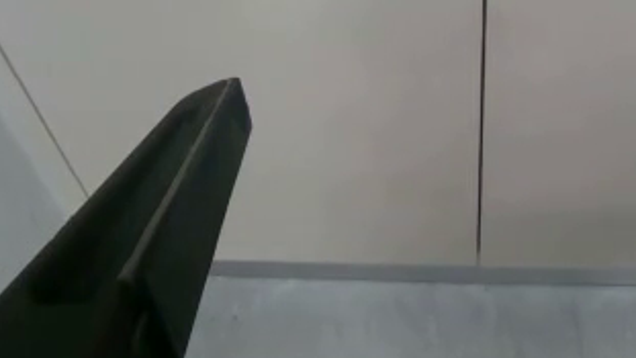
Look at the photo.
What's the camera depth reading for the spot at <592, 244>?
0.627 metres
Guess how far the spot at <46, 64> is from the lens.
0.564 metres
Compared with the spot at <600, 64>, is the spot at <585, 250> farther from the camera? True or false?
true
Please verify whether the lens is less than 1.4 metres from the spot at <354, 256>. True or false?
true
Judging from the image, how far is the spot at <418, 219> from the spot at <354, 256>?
0.093 metres
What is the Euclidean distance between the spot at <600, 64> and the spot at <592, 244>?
0.227 metres
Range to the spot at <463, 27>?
0.463 metres
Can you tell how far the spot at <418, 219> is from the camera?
0.632 metres
